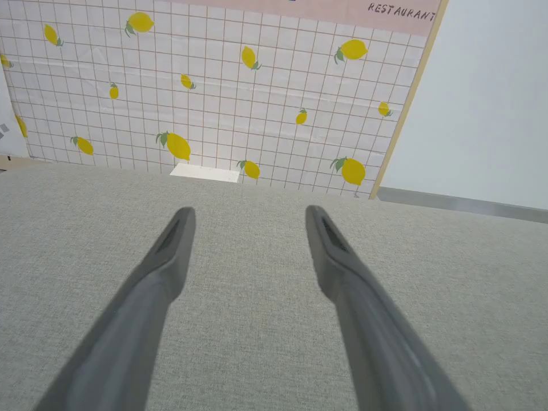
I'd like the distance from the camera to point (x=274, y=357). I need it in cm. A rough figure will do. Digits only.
21
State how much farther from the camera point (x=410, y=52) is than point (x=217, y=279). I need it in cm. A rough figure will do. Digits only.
46
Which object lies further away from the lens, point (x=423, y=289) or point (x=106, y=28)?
point (x=106, y=28)
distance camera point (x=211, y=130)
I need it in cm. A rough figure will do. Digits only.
81
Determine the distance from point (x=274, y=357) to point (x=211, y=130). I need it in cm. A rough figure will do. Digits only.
72
